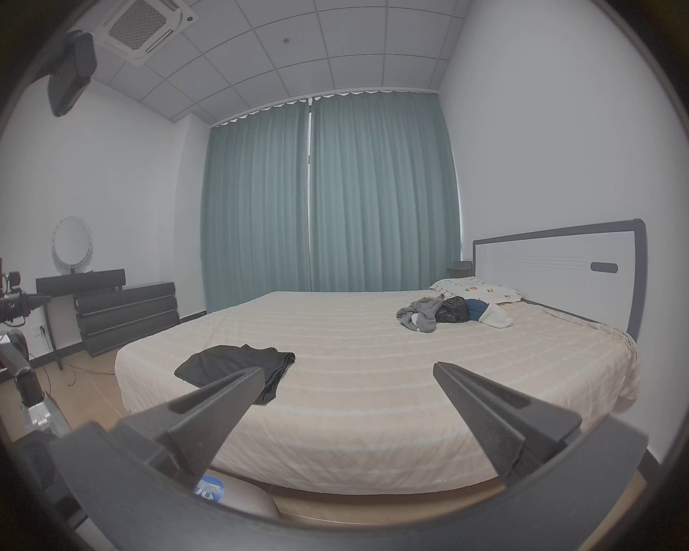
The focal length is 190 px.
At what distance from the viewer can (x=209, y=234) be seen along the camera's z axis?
218.4cm

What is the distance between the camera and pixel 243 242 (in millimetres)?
2142

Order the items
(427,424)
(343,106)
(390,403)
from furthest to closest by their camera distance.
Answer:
(343,106), (390,403), (427,424)

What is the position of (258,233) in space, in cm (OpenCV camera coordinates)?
(-104.1, -51.7, 210.7)

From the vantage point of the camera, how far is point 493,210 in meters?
1.248

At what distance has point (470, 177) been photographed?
1497 mm

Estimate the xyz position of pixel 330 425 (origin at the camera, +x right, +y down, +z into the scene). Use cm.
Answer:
(-2.6, 28.9, 29.9)

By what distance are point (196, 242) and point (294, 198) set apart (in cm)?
152.5

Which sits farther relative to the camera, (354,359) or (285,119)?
(285,119)

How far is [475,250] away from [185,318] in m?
3.397

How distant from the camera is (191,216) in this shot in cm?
200.7

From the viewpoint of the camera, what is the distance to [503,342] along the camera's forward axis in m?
0.521

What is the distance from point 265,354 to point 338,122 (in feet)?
8.200

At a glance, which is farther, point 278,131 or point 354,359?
point 278,131

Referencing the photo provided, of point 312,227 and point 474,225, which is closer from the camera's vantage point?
point 474,225

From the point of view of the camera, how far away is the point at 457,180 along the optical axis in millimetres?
1760

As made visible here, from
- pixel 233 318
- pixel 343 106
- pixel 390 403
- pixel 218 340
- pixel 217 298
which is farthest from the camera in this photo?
pixel 217 298

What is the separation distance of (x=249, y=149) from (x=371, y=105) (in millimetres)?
1675

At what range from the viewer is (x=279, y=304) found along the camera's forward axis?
4.212 feet

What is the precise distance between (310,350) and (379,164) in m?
2.024

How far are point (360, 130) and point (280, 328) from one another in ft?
7.444

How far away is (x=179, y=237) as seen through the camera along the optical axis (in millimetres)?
1851

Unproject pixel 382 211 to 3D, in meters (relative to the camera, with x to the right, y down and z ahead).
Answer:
(0.414, -0.689, 1.919)
